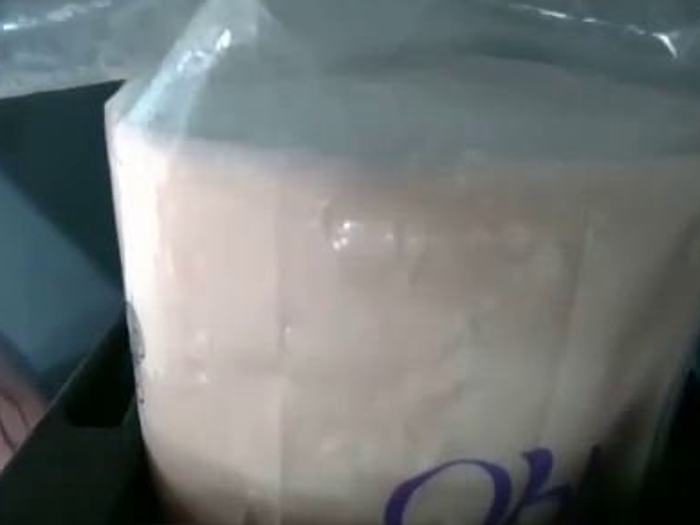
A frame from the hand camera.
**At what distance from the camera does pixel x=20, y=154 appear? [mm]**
466

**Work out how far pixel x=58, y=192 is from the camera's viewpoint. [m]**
0.439

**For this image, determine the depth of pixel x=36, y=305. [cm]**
37.7

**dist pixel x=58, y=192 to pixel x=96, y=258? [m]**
0.079

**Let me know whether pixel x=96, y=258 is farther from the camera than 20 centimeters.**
Yes.

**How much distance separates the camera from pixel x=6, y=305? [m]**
0.376

